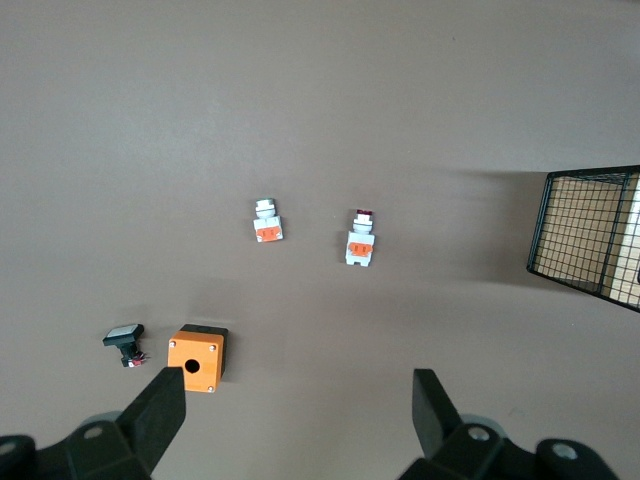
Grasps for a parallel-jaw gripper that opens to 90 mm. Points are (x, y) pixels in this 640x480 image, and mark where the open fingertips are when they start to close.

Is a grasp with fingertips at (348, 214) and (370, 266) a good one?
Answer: Yes

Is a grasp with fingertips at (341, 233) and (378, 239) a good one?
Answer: Yes

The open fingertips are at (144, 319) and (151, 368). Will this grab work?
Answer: No

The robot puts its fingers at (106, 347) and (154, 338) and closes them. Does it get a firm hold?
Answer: Yes

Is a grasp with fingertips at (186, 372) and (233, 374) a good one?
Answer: Yes

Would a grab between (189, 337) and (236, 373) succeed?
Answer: No

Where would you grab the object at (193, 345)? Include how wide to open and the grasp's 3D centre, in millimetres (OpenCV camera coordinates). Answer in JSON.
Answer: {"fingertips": [[202, 328], [223, 381]], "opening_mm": 90, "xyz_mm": [-168, 169, 589]}

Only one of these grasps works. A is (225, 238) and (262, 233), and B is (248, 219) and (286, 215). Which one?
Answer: B

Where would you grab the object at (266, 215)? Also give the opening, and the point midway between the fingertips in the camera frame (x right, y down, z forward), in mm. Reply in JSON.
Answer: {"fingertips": [[249, 223], [286, 216]], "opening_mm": 57, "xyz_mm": [-83, -37, 587]}

